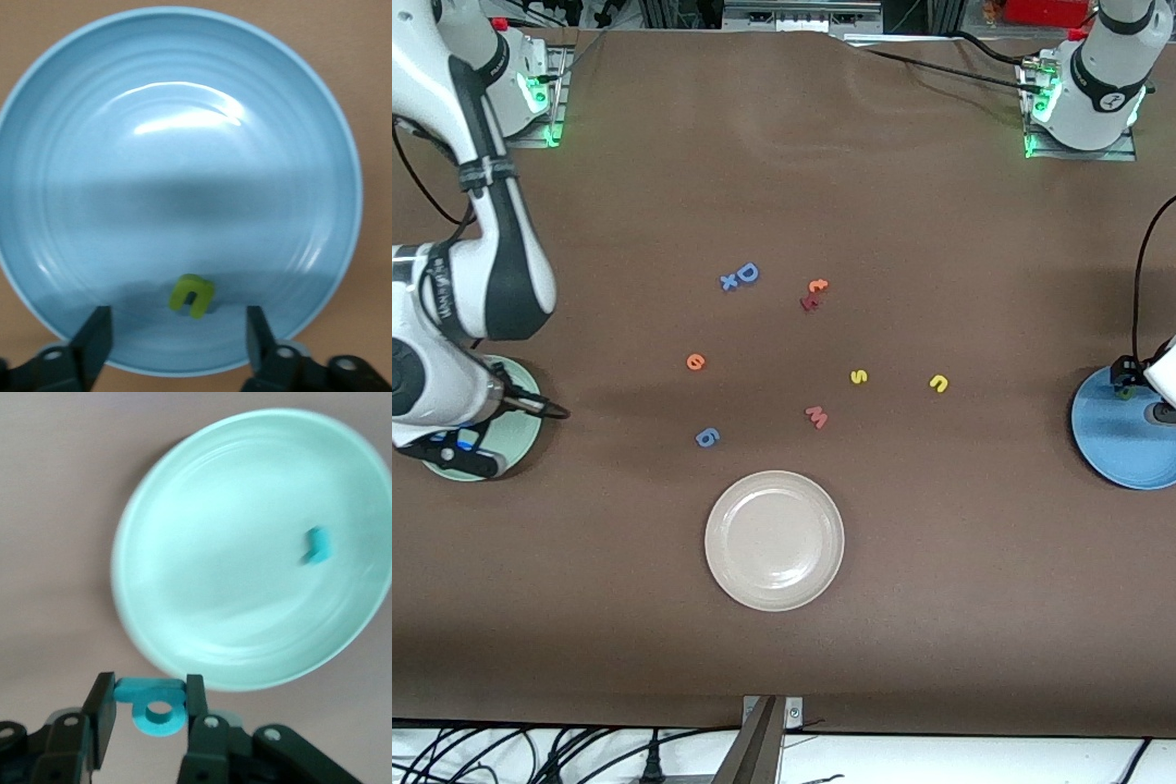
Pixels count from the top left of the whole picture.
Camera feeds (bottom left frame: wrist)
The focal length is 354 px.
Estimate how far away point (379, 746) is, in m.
0.357
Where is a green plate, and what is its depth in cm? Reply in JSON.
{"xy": [254, 548], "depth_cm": 25.6}
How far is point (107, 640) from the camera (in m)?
0.271
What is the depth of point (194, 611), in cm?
26.6
